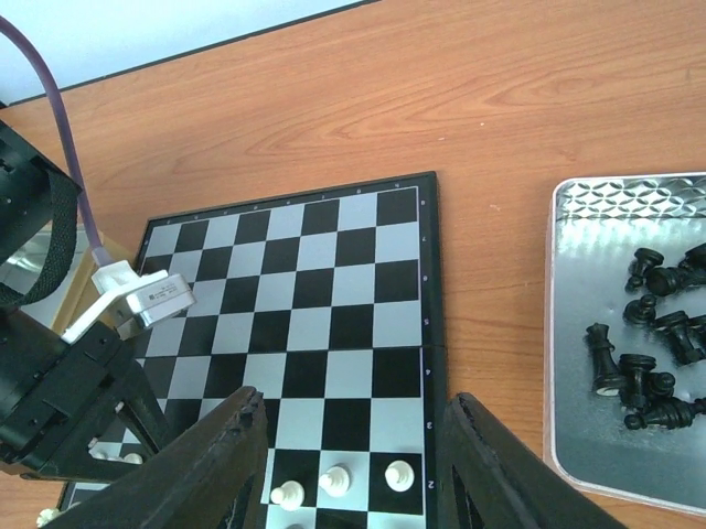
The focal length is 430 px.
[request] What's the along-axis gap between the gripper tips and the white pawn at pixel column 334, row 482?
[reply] 9.2 centimeters.
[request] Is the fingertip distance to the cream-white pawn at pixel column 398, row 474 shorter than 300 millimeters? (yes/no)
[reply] Yes.
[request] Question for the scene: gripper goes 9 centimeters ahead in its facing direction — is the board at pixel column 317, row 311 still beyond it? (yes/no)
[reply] Yes.
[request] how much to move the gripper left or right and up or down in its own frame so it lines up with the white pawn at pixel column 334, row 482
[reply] It's 1.3 centimeters left and 15.6 centimeters down in the gripper's frame.
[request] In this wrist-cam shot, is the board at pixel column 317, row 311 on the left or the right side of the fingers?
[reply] I'm going with left.
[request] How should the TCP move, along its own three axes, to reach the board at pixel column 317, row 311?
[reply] Measured from the fingertips in the tool frame, the board at pixel column 317, row 311 lies 3.0 centimeters left, 10.4 centimeters down and 19.2 centimeters forward.
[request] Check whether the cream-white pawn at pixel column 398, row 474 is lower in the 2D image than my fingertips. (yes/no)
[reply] Yes.
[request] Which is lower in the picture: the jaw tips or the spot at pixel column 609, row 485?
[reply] The spot at pixel column 609, row 485 is lower in the picture.
